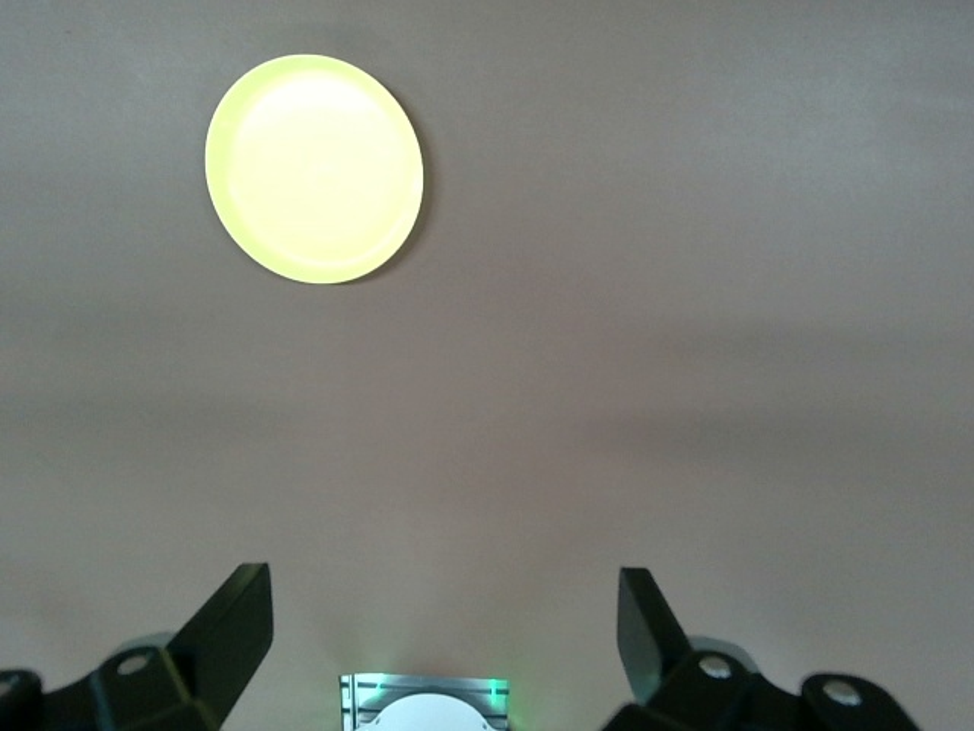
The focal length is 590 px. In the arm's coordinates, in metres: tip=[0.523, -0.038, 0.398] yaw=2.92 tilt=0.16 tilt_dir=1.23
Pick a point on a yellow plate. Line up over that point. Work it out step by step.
Yellow plate: at (312, 148)
Where the gripper would land: (482, 315)
Error right in the image ≈ -0.144 m
Error up in the image ≈ 0.149 m
Image right, in the arm's axes = (cos(yaw), sin(yaw)) = (cos(2.92), sin(2.92)) = (-0.976, 0.220)
Image up, in the arm's axes = (-sin(yaw), cos(yaw)) = (-0.220, -0.976)
Move = error right × image right + error up × image up = -0.144 × (-0.976, 0.220) + 0.149 × (-0.220, -0.976) = (0.108, -0.177) m
Target = tip + move = (0.523, -0.038) + (0.108, -0.177) = (0.631, -0.215) m
Distance to move = √(0.108² + (-0.177)²) = 0.207 m
Lined up to begin with (within 0.02 m)? 0.207 ≥ 0.02, so no
